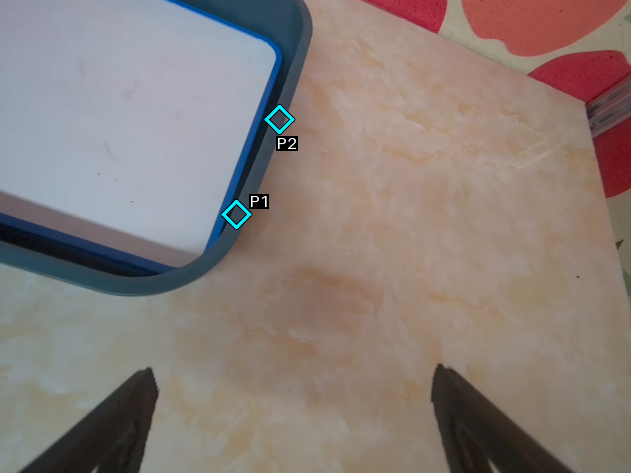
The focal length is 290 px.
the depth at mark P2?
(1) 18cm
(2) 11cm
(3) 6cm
1
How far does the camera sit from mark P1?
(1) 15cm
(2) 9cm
1
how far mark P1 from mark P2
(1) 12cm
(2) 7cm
2
